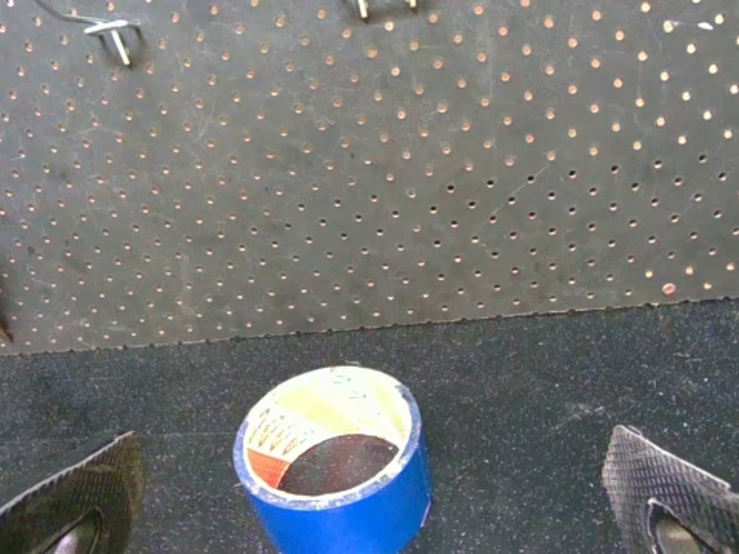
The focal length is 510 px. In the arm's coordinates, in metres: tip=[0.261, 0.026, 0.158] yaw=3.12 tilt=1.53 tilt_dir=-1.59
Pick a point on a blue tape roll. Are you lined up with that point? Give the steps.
Blue tape roll: pixel (368, 520)
Going straight down, the gripper lands: below the image
Gap right in the image: about -0.024 m
Gap up in the image: about 0.064 m
Image right, in the arm's axes = (cos(yaw), sin(yaw)) = (cos(3.12), sin(3.12)) = (-1.000, 0.022)
Image up, in the arm's axes = (-sin(yaw), cos(yaw)) = (-0.022, -1.000)
Move = gap right * image right + gap up * image up = -0.024 * (-1.000, 0.022) + 0.064 * (-0.022, -1.000) = (0.023, -0.065) m
Target = tip + move = (0.261, 0.026) + (0.023, -0.065) = (0.284, -0.039) m
Distance to move = sqrt(0.023^2 + (-0.065)^2) = 0.069 m
Lined up (within 0.02 m)? 0.069 >= 0.02, so no
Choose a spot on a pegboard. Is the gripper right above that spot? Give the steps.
Pegboard: pixel (461, 159)
Going straight down, the gripper lands: below the image
Gap right in the image: about 0.047 m
Gap up in the image: about 0.248 m
Image right, in the arm's axes = (cos(yaw), sin(yaw)) = (cos(3.12), sin(3.12)) = (-1.000, 0.022)
Image up, in the arm's axes = (-sin(yaw), cos(yaw)) = (-0.022, -1.000)
Move = gap right * image right + gap up * image up = 0.047 * (-1.000, 0.022) + 0.248 * (-0.022, -1.000) = (-0.052, -0.247) m
Target = tip + move = (0.261, 0.026) + (-0.052, -0.247) = (0.209, -0.221) m
Distance to move = sqrt((-0.052)^2 + (-0.247)^2) = 0.252 m
Lined up (within 0.02 m)? 0.252 >= 0.02, so no
